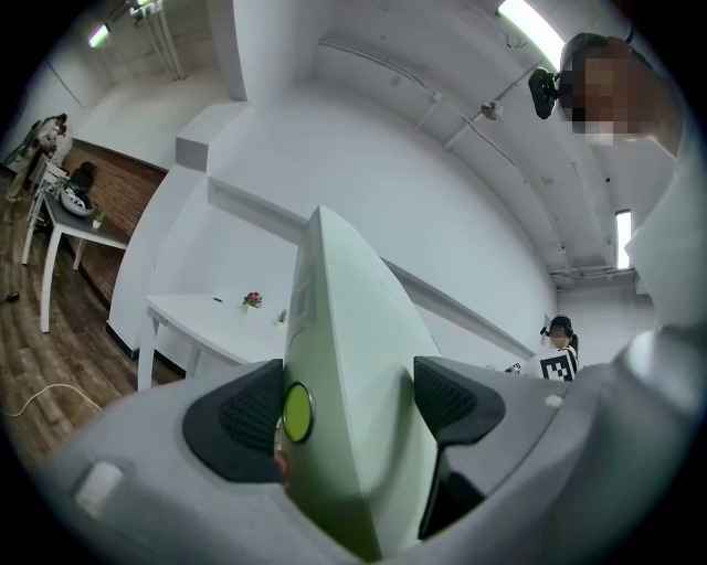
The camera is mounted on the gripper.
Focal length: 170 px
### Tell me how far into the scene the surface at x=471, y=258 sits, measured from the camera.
I'd estimate 1.47 m.

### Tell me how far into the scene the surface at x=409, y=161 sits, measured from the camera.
I'd estimate 1.37 m.

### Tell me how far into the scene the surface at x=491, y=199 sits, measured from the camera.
I'd estimate 1.71 m.

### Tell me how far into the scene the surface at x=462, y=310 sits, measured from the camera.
I'd estimate 1.57 m.

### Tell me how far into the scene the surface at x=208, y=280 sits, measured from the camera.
I'd estimate 0.99 m.

